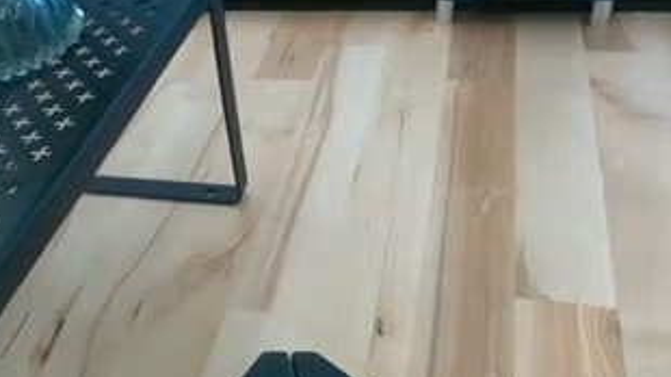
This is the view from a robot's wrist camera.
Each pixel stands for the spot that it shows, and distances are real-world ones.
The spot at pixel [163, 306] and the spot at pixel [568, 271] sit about 20.1 cm from each other.
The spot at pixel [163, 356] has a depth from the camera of 32.2 cm.
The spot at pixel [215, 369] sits 31.5 cm from the camera.
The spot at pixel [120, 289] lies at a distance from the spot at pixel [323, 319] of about 11.0 cm.
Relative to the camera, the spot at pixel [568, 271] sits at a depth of 36.0 cm.
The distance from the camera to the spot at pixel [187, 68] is 54.0 cm.
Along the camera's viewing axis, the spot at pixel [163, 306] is 34.7 cm out.
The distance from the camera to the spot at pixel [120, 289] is 35.8 cm.
